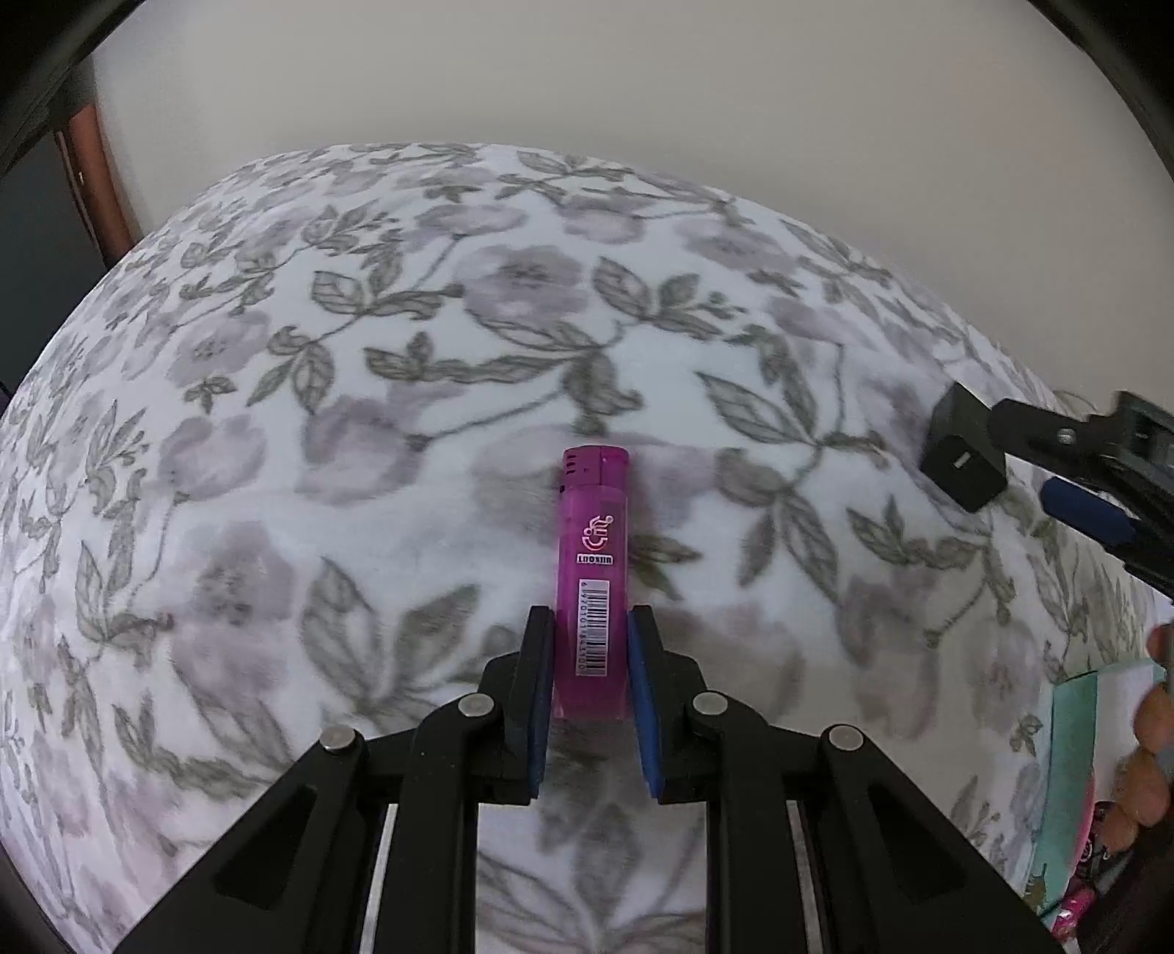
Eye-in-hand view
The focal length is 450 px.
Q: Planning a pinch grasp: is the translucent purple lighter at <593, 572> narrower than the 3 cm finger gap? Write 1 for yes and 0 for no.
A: 1
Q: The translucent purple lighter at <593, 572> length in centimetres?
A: Approximately 7.9 cm.
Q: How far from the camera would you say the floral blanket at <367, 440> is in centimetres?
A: About 15.4 cm from the camera.
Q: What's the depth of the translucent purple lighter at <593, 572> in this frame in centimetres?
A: It's about 12.2 cm away.
